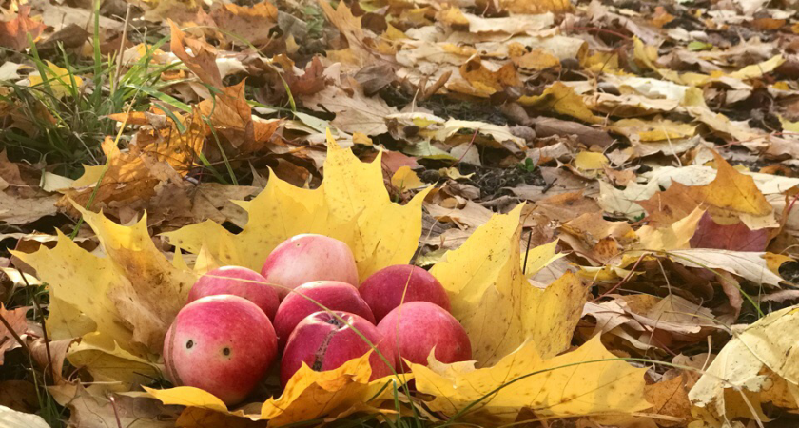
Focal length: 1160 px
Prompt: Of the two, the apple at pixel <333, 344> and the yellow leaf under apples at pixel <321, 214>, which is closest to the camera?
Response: The apple

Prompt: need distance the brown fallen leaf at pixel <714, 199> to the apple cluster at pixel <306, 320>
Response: Approximately 490 mm

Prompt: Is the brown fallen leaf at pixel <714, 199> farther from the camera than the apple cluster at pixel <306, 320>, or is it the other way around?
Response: The brown fallen leaf

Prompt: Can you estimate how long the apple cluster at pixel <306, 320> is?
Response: Approximately 161 mm

